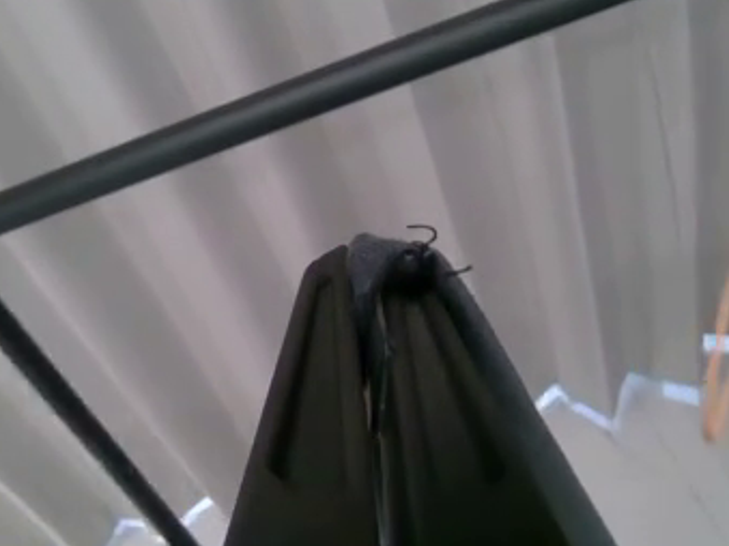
Determine whether point (11,151) or point (704,200) is closer to the camera. point (11,151)
What is the Euclidean distance between point (704,200) and point (540,248)? around 26.7 cm
Which one is closer up, point (140,198) or point (540,248)? point (140,198)
Depth estimate for point (497,203), please. around 118.9 cm
Checking: how far is point (497,203) from point (11,151)? around 76.4 cm
Is point (33,248) out past 140 cm from the camera? (yes/no) no
